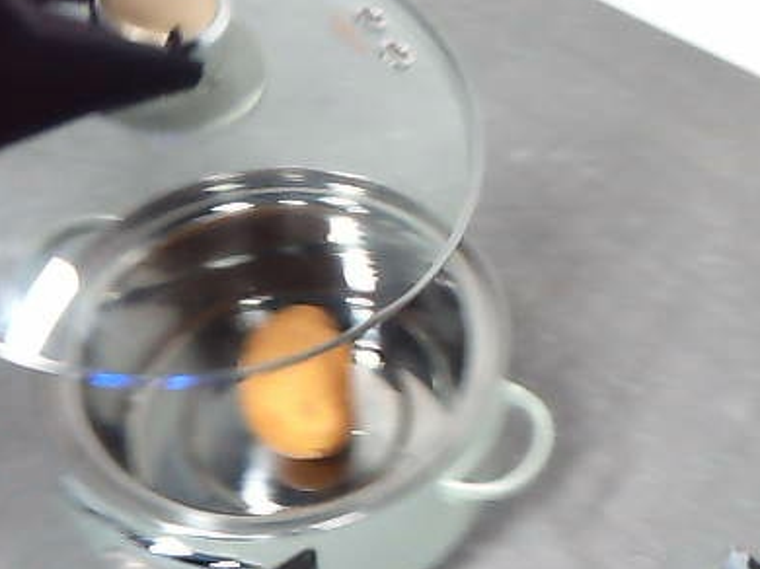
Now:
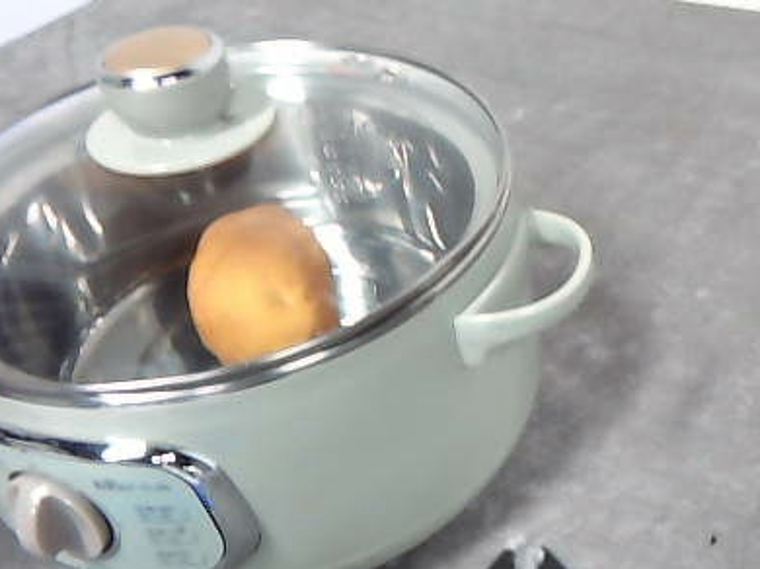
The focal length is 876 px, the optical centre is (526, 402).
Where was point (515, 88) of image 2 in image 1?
[521, 122]
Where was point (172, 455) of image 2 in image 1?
[235, 562]
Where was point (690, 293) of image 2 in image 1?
[626, 386]
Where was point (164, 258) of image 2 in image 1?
[217, 325]
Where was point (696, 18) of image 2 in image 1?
[695, 69]
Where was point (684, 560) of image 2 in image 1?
out of view
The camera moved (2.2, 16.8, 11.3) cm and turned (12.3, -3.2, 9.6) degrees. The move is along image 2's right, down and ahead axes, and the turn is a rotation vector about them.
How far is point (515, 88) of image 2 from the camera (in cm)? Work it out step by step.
In image 1: (521, 122)
Lens distortion: small
With the camera's turn undone = (521, 122) rotated by (-12.3, 3.2, -9.6) degrees = (540, 318)
Disparity in y = 318 - 88 = 230 px
Pixels from centre = 318 - 402 = -84 px
Depth = (focal length × move down - pixels from centre × move ahead) / disparity = (876 × 16.8 - (-84) × 11.3) / 230 = (14716.8 - (-949.2)) / 230 = 15666 / 230 = 68.1 cm
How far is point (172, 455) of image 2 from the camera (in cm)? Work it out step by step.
In image 1: (235, 562)
Lens distortion: small
With the camera's turn undone = (235, 562) rotated by (-12.3, 3.2, -9.6) degrees = (318, 809)
Disparity in y = 809 - 455 = 354 px
Pixels from centre = 809 - 402 = 407 px
Depth = (focal length × move down - pixels from centre × move ahead) / disparity = (876 × 16.8 - 407 × 11.3) / 354 = (14716.8 - 4599.1) / 354 = 10117.7 / 354 = 28.6 cm
